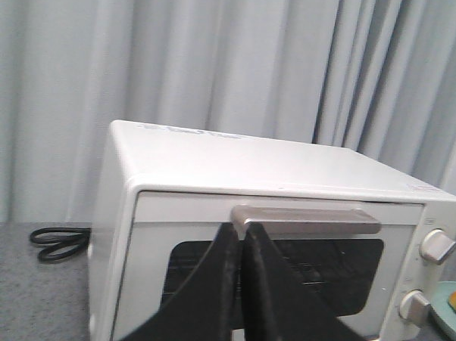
What's the forward offset of the cream-white toaster oven from the fingertips along the tool axis?
1: 0.174 m
2: 0.084 m
3: 0.040 m
4: 0.019 m
Answer: 1
How far is the cream-white toaster oven laterally from where the fingertips are?
1: 0.106 m to the right
2: 0.106 m to the left
Answer: 1
